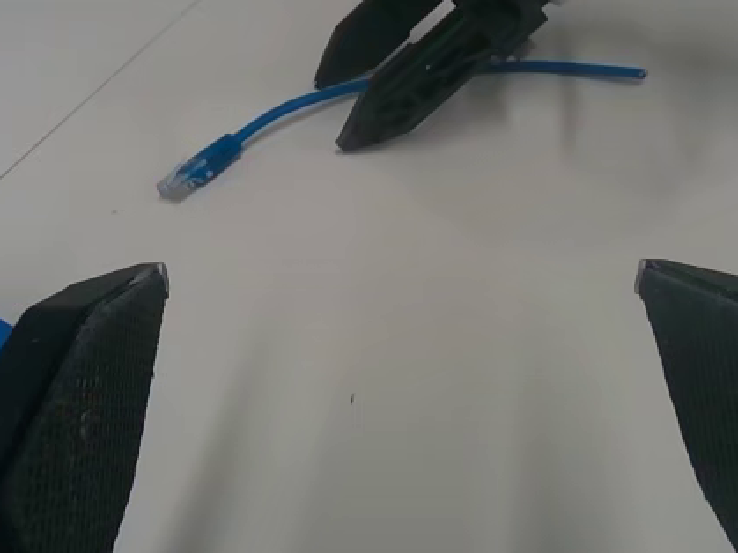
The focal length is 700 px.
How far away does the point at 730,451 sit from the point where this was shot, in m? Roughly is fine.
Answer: roughly 0.08m
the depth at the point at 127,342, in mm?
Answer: roughly 87mm
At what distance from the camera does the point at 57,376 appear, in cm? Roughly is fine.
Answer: roughly 7cm
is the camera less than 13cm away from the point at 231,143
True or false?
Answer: false
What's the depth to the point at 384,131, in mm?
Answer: roughly 296mm
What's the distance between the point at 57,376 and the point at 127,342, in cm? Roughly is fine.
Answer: roughly 2cm
